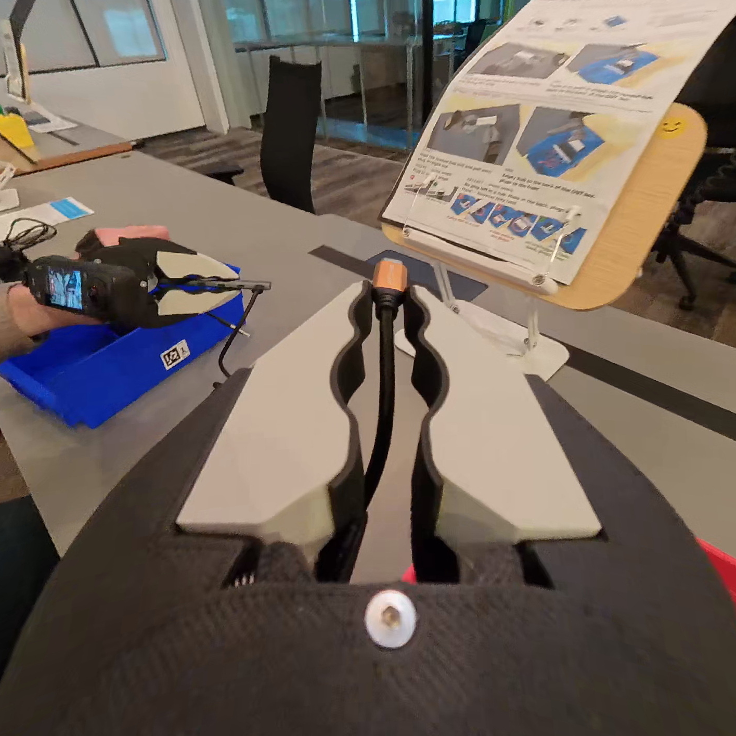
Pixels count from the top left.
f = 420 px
How far is it from the hub at (x=254, y=285) over to the instruction sheet at (x=554, y=113)? Roughly is fine.
40 cm

Estimate the extra distance from the camera to the blue bin at (x=116, y=368) compared with the hub at (x=254, y=285). Roughly is fine.
7 cm

Guess how far the spot at pixel (x=241, y=490) is from the lens. Roughly is fine.
7 cm

